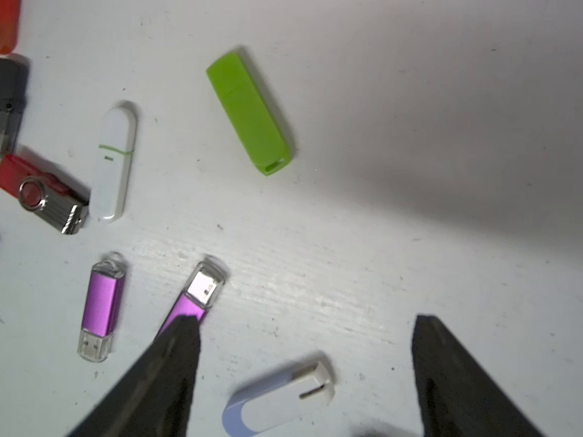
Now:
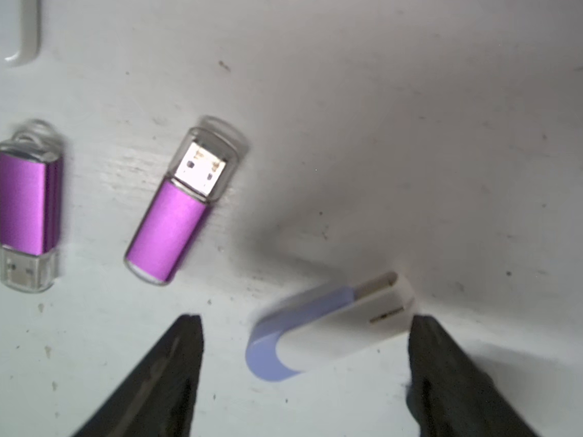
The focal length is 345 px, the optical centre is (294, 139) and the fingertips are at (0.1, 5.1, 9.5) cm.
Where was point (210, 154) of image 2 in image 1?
[208, 278]
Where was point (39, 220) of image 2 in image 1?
[106, 313]
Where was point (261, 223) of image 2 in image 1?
[237, 325]
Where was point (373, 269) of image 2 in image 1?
[304, 358]
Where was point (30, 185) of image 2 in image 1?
[106, 291]
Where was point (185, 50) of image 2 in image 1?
[199, 218]
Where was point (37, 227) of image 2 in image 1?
[105, 318]
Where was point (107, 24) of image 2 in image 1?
[160, 202]
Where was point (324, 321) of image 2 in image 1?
[273, 394]
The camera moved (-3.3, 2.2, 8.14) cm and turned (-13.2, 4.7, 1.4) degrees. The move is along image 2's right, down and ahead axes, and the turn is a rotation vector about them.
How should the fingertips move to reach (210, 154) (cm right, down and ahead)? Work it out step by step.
In image 1: (208, 278)
Lens distortion: small, but non-square pixels can throw off triangulation
Depth by eye ≈ 10.1 cm
Right of the camera = (x − centre x) × depth ÷ focal length = (210 − 294) × 10.1 ÷ 345 = -2.5 cm
Down from the camera = (y − centre y) × depth ÷ focal length = (154 − 139) × 10.1 ÷ 345 = 0.4 cm
From the fingertips = (right, down, depth) − fingertips = (-2.5, 0.4, 10.1) − (0.1, 5.1, 9.5) = (-2.6, -4.7, 0.6) cm
Would the fingertips close on that exact spot? no
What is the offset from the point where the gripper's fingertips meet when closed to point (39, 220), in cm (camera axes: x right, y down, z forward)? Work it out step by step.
In image 1: (106, 313)
Lens distortion: small
Corrected for the turn = (106, 313) rotated by (13.2, -4.7, -1.4) degrees = (89, 232)
Shift in x = 89 − 39 = 50 px
Pixels from centre = 89 − 294 = -205 px
Depth = (focal length × move right − pixels from centre × move ahead) ÷ shift = (345 × (-3.3) − (-205) × 8.14) ÷ 50 = (-1138.5 − (-1668.7)) ÷ 50 = 530.2 ÷ 50 = 10.6 cm
Right of the camera ≈ -7.9 cm
Down from the camera ≈ 2.3 cm
From the fingertips = (right, down, depth) − fingertips = (-7.9, 2.3, 10.6) − (0.1, 5.1, 9.5) = (-8.0, -2.8, 1.1) cm
Would the fingertips close on that exact spot? no
